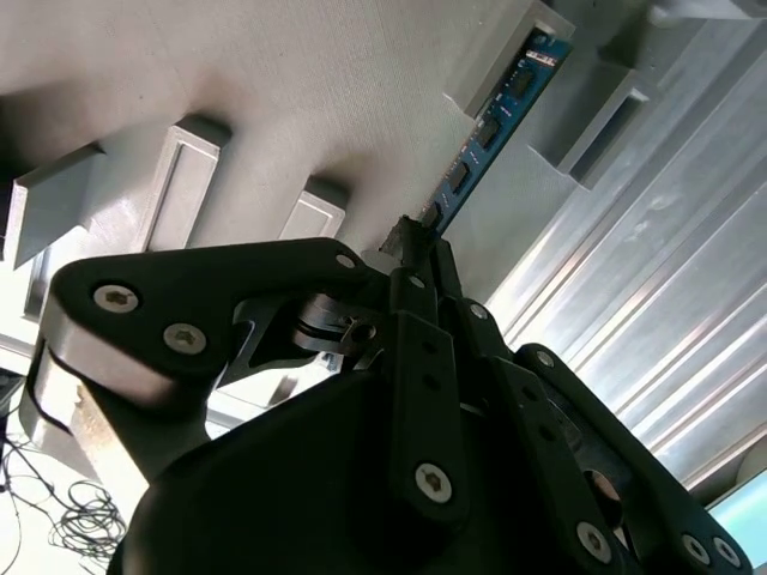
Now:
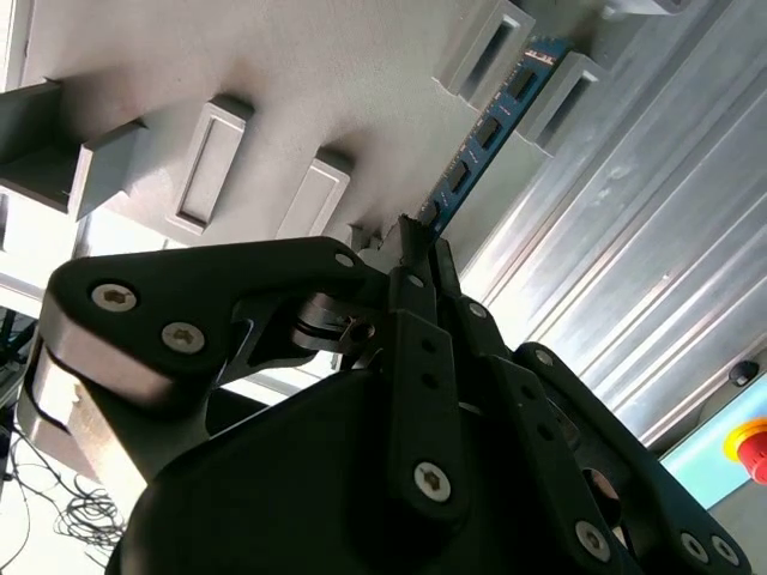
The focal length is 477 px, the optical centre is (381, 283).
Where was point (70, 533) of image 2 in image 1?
[64, 545]
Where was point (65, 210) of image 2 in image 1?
[2, 257]
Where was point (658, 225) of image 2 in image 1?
[703, 262]
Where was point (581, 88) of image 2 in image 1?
[630, 110]
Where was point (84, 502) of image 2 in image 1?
[78, 514]
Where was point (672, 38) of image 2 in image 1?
[733, 47]
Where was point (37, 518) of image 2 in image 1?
[30, 530]
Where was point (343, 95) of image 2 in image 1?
[337, 115]
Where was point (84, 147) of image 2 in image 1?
[22, 180]
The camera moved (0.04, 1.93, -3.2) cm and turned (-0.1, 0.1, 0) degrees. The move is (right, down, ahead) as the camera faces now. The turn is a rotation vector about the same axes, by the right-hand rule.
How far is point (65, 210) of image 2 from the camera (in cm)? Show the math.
Match in image 1: (2, 257)
Lens distortion: small
Without the rotation = (2, 257) rotated by (0.1, -0.1, 0) degrees = (1, 256)
Shift in x = 1 - 65 = -64 px
Pixels from centre = 1 - 381 = -380 px
Depth = (focal length * move right - pixels from centre * move ahead) / shift = (477 * 0.04 - (-380) * (-3.2)) / (-64) = (19.08 - 1216) / (-64) = -1196.92 / (-64) = 18.7 cm
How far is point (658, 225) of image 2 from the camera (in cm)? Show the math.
Match in image 1: (703, 262)
Lens distortion: small
Without the rotation = (703, 262) rotated by (0.1, -0.1, 0) degrees = (702, 261)
Shift in x = 702 - 658 = 44 px
Pixels from centre = 702 - 381 = 321 px
Depth = (focal length * move right - pixels from centre * move ahead) / shift = (477 * 0.04 - 321 * (-3.2)) / 44 = (19.08 - (-1027.2)) / 44 = 1046.28 / 44 = 23.8 cm
